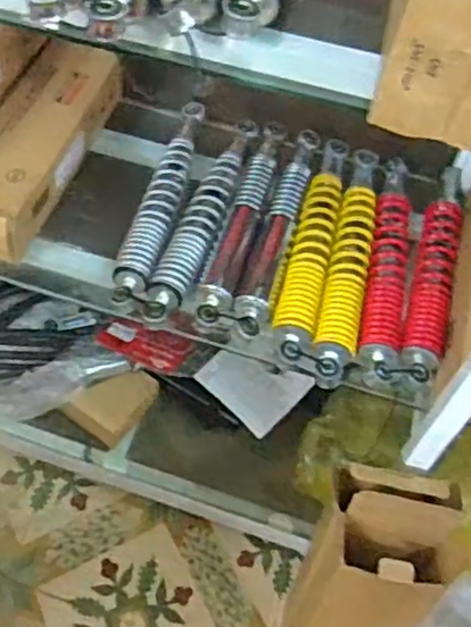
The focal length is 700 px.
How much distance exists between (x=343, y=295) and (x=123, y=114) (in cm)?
41.8

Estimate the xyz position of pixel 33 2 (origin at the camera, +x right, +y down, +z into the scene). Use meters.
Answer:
(-0.146, -0.225, 0.478)

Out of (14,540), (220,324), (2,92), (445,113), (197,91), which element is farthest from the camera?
(14,540)

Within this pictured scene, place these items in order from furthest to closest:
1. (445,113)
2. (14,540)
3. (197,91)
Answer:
(14,540) → (197,91) → (445,113)

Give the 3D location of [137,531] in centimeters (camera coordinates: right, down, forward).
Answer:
(-15.8, 33.7, 114.1)

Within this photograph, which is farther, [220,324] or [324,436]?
[324,436]

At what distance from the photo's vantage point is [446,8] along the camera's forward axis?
0.40 metres

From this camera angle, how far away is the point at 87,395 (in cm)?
108.3

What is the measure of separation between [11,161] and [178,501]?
0.57m

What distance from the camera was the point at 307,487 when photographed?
3.574 ft

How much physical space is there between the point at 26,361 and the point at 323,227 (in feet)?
1.72

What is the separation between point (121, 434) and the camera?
1.10 metres

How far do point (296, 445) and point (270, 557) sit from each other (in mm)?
181

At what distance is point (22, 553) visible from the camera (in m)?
1.08

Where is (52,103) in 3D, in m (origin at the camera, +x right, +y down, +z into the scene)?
(-0.232, -0.266, 0.852)

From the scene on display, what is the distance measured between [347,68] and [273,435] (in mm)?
697

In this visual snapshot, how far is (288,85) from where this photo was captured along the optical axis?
529 millimetres

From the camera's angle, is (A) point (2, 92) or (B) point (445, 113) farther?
(A) point (2, 92)

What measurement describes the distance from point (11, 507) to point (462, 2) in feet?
3.24

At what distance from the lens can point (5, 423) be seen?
3.637 feet

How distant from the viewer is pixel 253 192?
879 mm

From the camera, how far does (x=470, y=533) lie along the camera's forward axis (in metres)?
0.94
